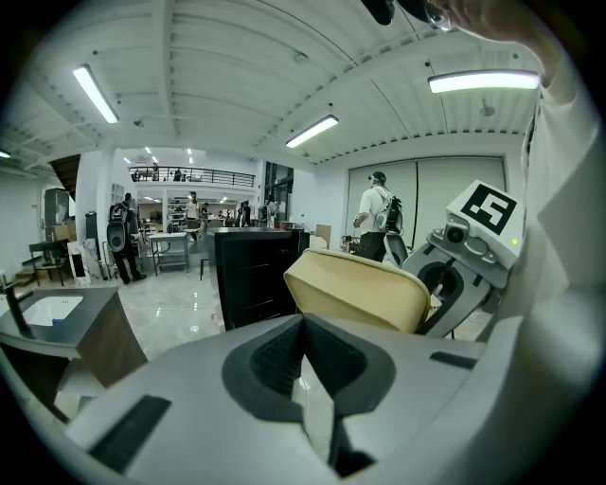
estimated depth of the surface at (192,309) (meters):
1.5
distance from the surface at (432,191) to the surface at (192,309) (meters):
4.5
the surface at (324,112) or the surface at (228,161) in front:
surface at (324,112)
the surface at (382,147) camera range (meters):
2.7
